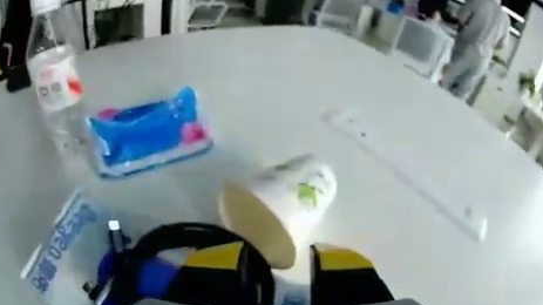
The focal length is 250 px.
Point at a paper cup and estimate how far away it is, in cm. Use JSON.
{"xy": [275, 208], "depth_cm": 14.6}
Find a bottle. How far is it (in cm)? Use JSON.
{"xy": [68, 101], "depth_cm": 17.5}
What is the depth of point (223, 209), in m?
0.179
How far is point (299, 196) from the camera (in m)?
0.163
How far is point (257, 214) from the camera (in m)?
0.153
